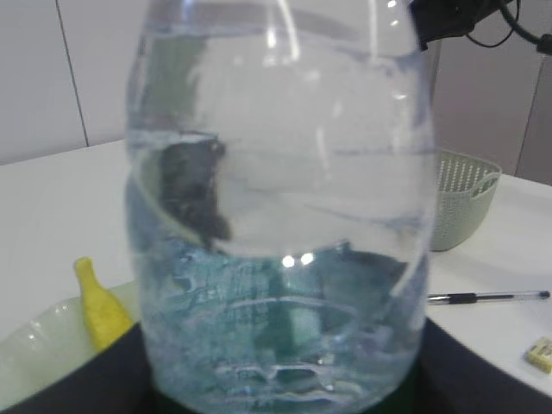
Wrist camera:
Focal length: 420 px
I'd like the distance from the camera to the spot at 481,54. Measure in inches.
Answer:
I'd estimate 64.2 in.
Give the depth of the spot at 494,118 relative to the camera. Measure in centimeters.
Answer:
172.1 cm or so.
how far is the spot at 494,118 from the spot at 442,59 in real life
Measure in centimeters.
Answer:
Just about 31.5 cm.
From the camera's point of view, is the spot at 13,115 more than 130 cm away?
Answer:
nope
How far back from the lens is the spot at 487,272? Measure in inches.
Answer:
Roughly 20.4 in from the viewpoint.
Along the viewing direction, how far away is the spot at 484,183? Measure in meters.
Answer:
That's 0.573 m.
